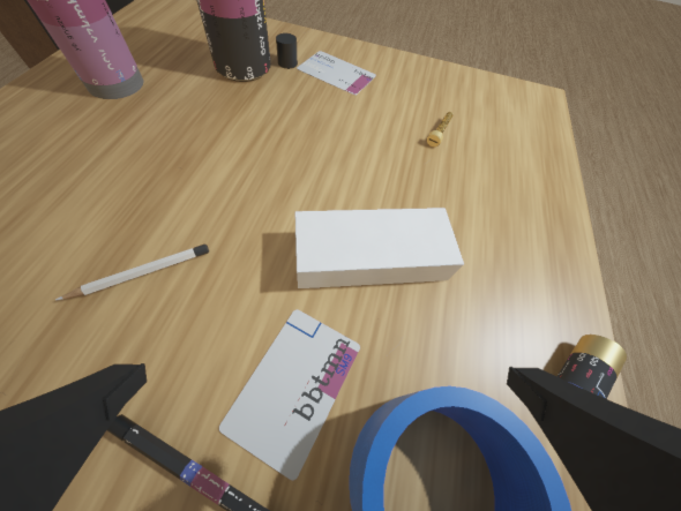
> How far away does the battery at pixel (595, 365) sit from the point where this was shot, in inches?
7.6 inches, roughly.
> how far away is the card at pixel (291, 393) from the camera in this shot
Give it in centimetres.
Around 18.9 centimetres.
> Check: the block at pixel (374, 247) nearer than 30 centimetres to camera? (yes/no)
Yes
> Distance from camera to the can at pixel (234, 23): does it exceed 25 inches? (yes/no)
No
